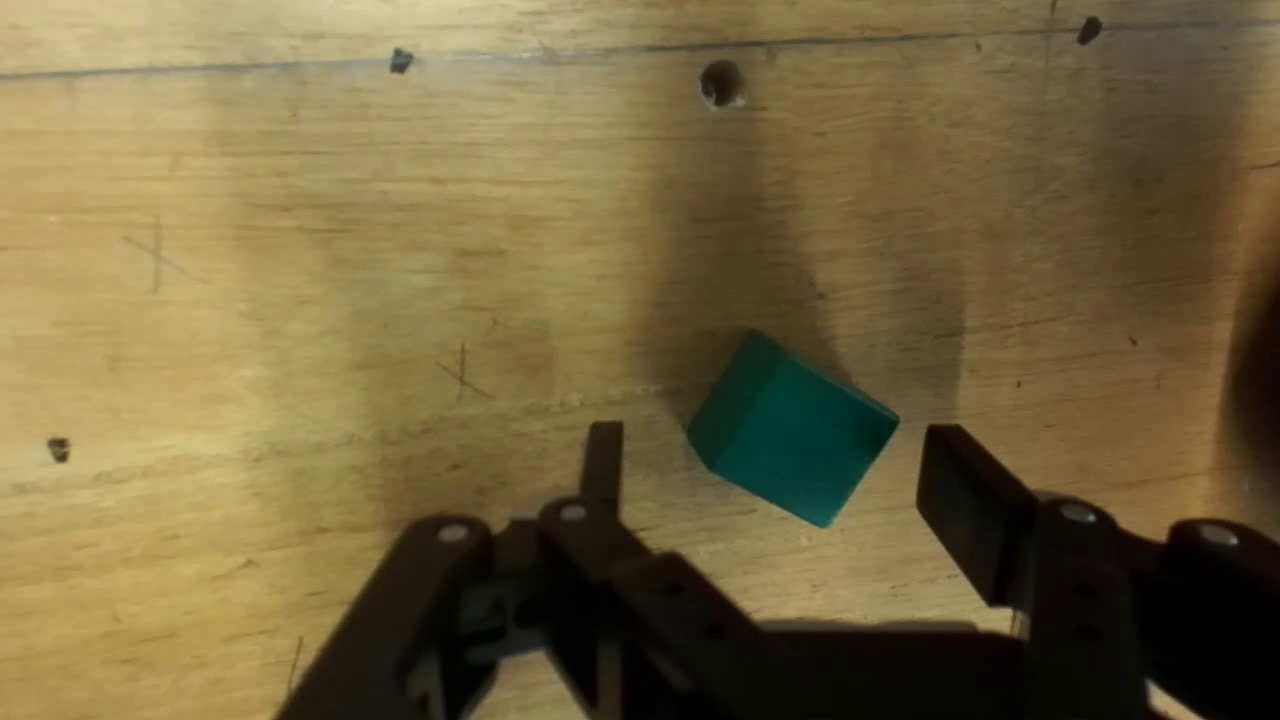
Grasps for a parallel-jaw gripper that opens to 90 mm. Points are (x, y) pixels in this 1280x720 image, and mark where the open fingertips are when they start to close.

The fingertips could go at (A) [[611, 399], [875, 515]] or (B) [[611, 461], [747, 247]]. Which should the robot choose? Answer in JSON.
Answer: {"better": "A", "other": "misses"}

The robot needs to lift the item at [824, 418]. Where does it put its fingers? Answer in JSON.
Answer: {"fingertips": [[706, 512], [844, 312]]}

